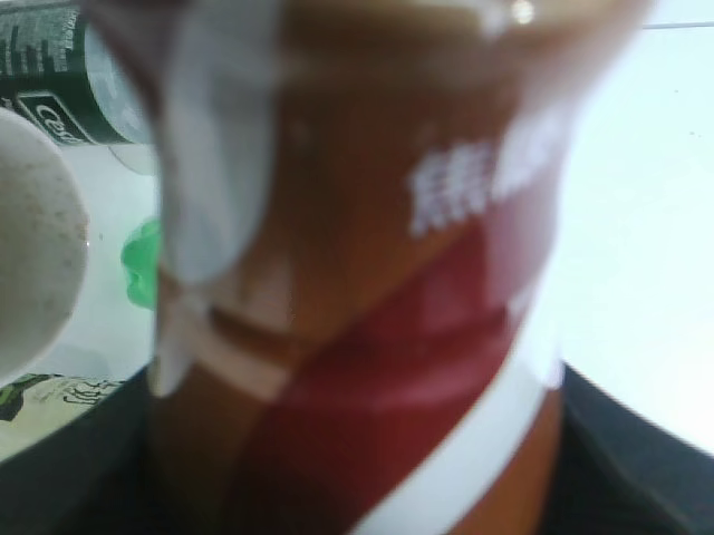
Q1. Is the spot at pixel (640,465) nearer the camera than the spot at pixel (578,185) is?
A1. yes

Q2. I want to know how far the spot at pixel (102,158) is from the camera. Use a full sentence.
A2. The distance from the camera to the spot at pixel (102,158) is 31.2 centimeters.

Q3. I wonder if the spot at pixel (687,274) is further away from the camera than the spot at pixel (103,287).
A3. yes

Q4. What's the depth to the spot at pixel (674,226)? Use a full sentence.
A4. From the viewpoint of this photo, the spot at pixel (674,226) is 43.0 centimeters away.

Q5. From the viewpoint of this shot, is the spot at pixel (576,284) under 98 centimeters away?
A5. yes

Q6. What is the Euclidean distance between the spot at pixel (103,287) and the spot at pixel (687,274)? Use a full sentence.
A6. The spot at pixel (103,287) and the spot at pixel (687,274) are 41.8 centimeters apart.

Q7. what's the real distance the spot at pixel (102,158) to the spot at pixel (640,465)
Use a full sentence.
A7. A string stretched from the spot at pixel (102,158) to the spot at pixel (640,465) would measure 31.3 centimeters.

